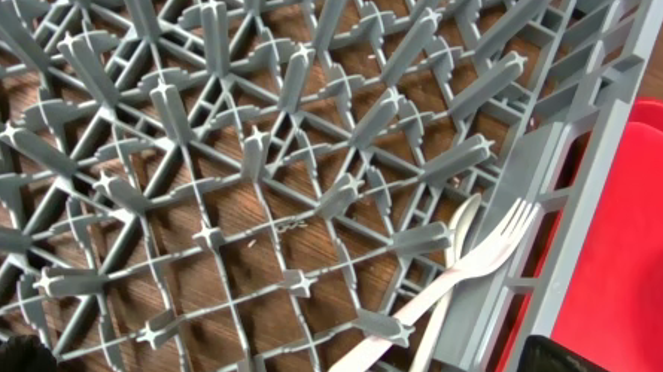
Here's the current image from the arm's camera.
What sign is the fork at <510, 232>'s horizontal offset from centre if rightward counts as positive, positive or negative?
A) positive
B) negative
A) positive

If this image were split down the middle into two tiles, which tile would lack the part of the dishwasher rack at <181, 145>, right or left?
A) left
B) right
B) right

